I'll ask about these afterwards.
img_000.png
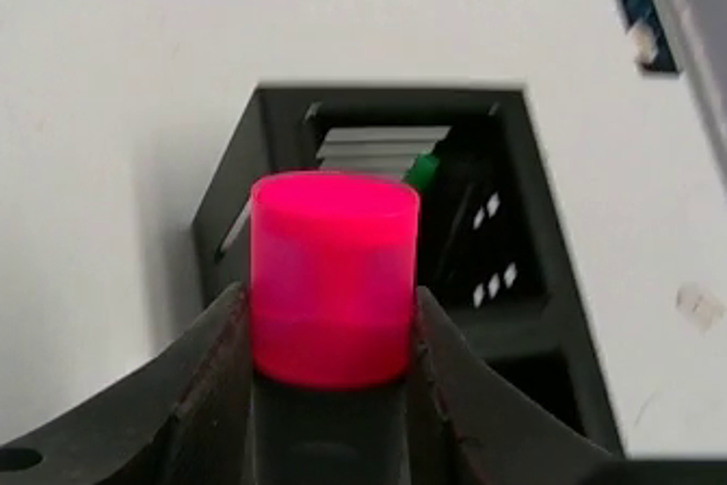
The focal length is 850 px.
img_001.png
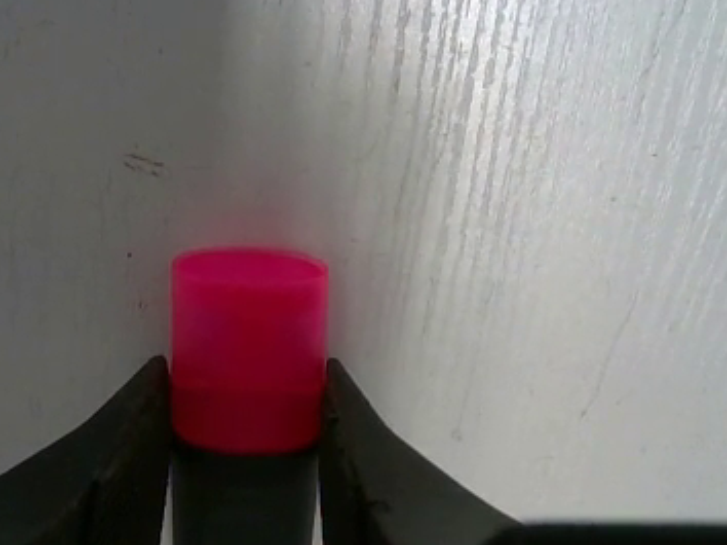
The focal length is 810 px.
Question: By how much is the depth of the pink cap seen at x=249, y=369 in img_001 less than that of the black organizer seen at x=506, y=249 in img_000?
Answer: 18.3 cm

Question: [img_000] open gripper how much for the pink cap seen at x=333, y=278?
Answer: 2.6 cm

